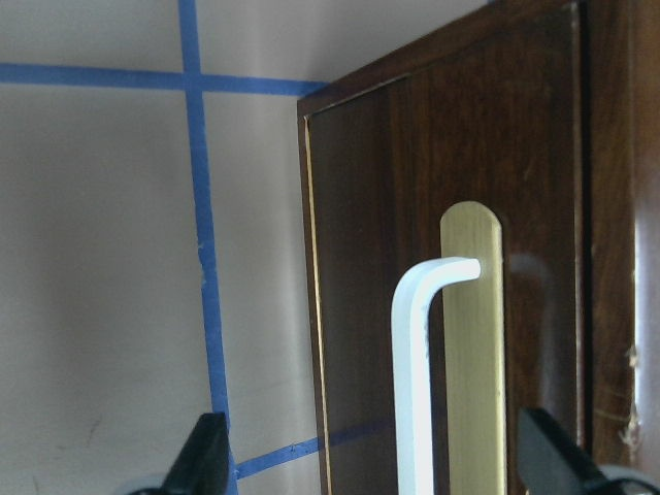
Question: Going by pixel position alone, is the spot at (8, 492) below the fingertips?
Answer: yes

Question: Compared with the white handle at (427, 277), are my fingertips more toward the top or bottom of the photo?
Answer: bottom

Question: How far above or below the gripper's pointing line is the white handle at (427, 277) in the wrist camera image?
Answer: up: 1.9 inches

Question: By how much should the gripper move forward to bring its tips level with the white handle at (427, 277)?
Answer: 0.3 inches

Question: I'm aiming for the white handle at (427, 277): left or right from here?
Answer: right

